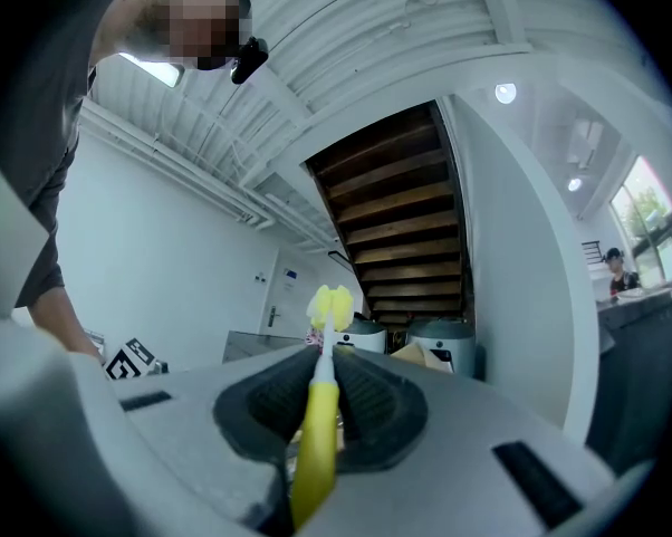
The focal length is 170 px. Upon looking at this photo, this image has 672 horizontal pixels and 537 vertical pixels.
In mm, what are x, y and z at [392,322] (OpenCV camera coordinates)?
(811, 771, 2299)

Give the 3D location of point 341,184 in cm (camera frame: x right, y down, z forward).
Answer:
(5.5, -84.9, 159.2)

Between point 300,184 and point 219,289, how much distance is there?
1652mm

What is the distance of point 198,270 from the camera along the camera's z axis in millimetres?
1706

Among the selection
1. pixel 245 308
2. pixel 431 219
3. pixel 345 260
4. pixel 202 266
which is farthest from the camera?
pixel 345 260

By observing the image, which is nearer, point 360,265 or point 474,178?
point 474,178

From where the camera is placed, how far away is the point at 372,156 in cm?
128.1

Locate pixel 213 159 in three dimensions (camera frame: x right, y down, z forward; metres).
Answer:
(-1.464, -1.322, 1.517)

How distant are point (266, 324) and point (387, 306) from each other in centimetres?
180.5

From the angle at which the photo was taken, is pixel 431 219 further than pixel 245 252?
No

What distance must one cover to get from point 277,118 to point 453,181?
5.289ft

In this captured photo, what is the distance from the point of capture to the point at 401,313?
7.482 feet

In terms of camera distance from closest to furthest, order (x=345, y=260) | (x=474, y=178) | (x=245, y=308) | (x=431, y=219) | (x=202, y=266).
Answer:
(x=474, y=178) < (x=431, y=219) < (x=202, y=266) < (x=245, y=308) < (x=345, y=260)

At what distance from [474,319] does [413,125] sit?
2131mm

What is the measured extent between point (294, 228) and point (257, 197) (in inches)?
31.83

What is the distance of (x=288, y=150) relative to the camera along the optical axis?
125.3 centimetres

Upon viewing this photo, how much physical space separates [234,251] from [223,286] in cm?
50.3

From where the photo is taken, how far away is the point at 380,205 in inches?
60.06

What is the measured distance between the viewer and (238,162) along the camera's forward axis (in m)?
1.589

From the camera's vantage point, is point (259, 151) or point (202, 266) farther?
point (202, 266)

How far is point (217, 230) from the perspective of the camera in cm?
192.9

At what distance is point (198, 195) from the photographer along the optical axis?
5.661ft

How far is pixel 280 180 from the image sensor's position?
185.7cm
